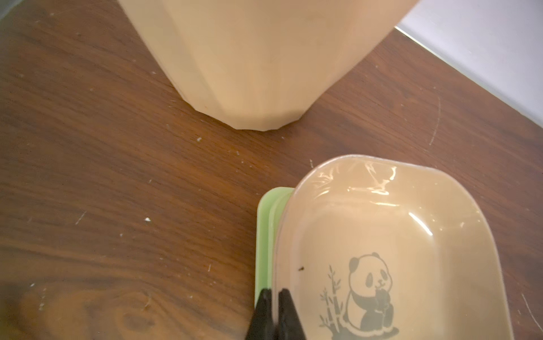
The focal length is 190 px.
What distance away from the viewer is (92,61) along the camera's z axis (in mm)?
154

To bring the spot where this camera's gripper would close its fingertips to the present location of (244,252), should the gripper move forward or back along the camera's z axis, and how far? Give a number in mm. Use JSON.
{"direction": "forward", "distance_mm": 54}

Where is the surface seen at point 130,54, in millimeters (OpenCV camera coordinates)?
(-121, -104, 163)

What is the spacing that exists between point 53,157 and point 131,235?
7.4 centimetres

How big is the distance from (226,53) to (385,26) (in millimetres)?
67

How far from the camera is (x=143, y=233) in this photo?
5.37 inches

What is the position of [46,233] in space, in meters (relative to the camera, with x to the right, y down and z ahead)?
(-0.147, 0.029, 0.123)

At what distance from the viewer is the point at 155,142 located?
0.152m

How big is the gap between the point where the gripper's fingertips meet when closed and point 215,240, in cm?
6.8

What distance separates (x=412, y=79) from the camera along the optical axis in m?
0.244

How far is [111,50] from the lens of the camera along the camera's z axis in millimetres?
160

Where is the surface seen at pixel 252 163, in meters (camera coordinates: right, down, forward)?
(-0.017, -0.017, 0.167)

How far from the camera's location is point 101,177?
0.453 ft

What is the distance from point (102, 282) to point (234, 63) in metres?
0.151

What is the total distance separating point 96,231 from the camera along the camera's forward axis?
0.130 m

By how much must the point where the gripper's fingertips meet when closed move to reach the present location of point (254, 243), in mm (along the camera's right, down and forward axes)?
(-14, -7, 57)

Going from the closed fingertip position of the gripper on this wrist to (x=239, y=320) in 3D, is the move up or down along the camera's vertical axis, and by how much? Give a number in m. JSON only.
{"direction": "down", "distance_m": 0.041}

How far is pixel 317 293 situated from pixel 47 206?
7.32 inches

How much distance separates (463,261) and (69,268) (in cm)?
26.6

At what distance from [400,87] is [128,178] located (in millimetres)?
301

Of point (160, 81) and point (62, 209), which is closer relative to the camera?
point (62, 209)

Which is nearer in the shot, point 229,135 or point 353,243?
point 353,243

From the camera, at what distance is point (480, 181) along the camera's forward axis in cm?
23.7

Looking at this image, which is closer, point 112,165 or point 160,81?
point 112,165

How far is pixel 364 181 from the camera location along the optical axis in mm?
135
